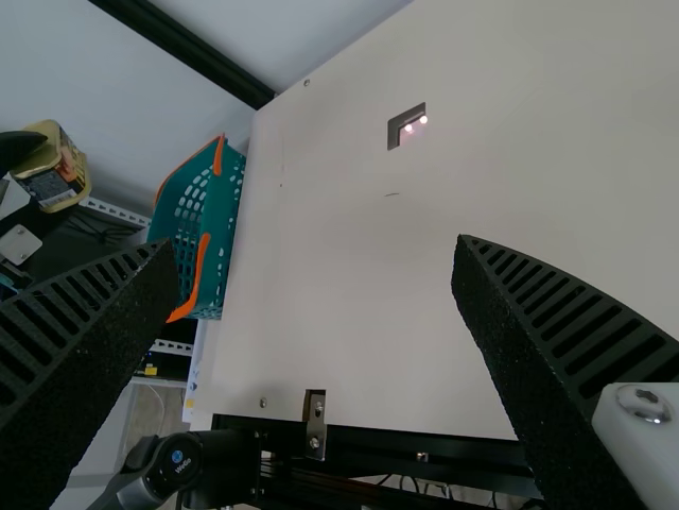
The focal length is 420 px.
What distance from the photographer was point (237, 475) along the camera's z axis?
553 mm

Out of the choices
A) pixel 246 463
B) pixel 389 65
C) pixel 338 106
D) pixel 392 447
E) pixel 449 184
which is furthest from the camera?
pixel 338 106

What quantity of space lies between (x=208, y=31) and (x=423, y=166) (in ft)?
1.667

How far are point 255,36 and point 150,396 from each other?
2.277 metres

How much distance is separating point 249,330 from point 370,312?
251 millimetres

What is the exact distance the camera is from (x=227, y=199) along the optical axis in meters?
0.812

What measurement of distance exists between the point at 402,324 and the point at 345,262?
131mm

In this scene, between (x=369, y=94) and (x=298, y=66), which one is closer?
(x=369, y=94)

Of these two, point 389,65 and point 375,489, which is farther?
point 389,65

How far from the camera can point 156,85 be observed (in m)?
0.885

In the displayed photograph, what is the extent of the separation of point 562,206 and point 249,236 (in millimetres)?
525

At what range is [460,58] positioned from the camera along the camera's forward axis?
20.81 inches

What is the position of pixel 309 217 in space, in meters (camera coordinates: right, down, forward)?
(-0.048, -0.058, 0.652)

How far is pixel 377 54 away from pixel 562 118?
0.342m

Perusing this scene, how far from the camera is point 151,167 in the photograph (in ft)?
3.896

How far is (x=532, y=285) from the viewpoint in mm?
89

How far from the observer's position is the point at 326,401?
1.697 feet

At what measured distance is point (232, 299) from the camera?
29.06 inches

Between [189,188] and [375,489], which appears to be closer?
[375,489]

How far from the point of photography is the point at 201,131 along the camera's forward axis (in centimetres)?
103.1

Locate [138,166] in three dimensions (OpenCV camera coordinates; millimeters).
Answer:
(-577, -252, 1183)

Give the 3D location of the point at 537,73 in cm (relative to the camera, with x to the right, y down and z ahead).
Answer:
(21.2, -19.5, 44.5)

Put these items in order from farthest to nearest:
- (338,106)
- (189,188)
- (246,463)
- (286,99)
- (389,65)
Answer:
1. (189,188)
2. (286,99)
3. (338,106)
4. (389,65)
5. (246,463)
